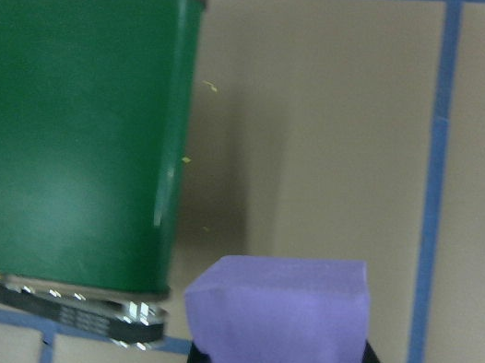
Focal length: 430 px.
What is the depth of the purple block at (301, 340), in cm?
13.6
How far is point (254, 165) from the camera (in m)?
0.27
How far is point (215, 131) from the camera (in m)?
0.28
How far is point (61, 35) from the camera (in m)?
0.21
